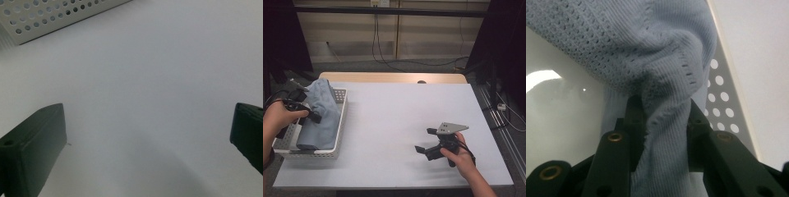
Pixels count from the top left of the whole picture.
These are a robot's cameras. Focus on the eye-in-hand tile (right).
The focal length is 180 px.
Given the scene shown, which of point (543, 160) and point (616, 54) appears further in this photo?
point (543, 160)

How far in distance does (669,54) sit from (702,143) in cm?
4.4

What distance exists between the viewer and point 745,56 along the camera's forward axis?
10.66 inches

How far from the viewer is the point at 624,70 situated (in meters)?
0.091

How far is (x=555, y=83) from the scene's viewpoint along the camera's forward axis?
6.59 inches

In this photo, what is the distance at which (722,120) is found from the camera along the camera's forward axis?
0.567 ft

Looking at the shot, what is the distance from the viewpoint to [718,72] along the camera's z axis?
0.518 feet

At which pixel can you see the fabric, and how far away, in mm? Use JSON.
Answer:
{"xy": [660, 74], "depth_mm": 83}

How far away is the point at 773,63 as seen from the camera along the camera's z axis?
29.4cm

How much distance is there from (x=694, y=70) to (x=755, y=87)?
0.227m

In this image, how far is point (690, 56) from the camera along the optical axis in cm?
8.8

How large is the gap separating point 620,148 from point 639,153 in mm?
18

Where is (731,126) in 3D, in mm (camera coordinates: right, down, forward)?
(66, 25, 165)

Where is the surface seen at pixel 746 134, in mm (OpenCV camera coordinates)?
(74, 30, 156)

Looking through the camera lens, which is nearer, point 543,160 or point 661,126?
point 661,126

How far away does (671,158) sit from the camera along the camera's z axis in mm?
81

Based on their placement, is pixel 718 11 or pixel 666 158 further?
pixel 718 11

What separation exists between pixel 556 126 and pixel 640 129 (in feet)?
0.423
